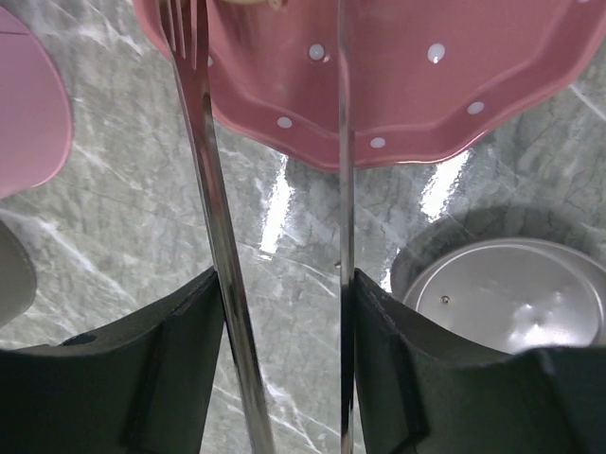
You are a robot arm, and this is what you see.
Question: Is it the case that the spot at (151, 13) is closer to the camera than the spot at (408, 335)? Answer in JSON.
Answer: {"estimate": false}

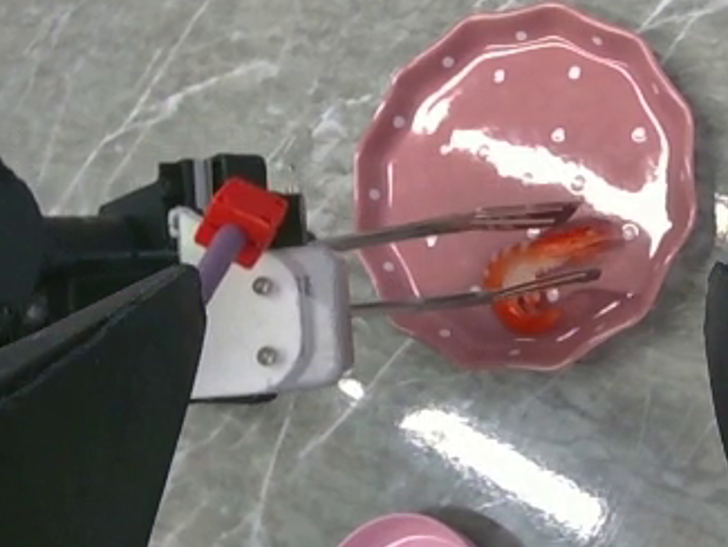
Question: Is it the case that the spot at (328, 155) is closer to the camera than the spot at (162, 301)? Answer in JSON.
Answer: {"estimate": false}

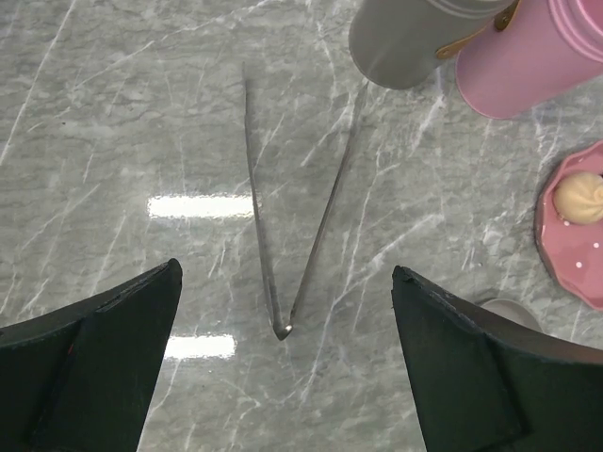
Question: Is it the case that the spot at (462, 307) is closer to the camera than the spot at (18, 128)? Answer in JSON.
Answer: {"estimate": true}

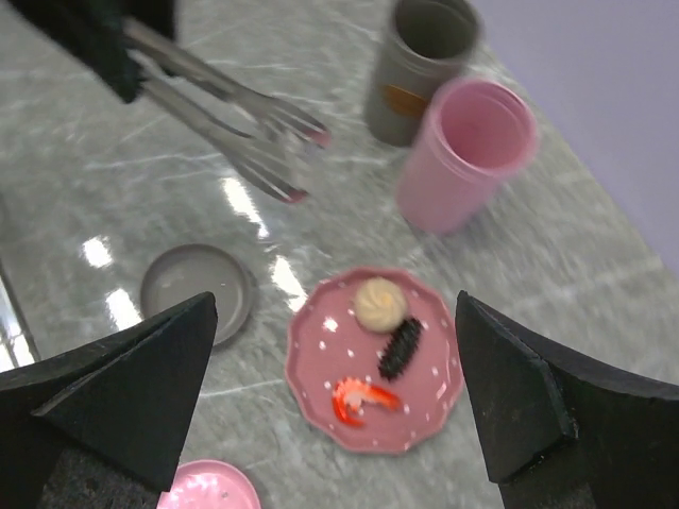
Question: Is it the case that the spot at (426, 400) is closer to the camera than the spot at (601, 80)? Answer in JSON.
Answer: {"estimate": true}

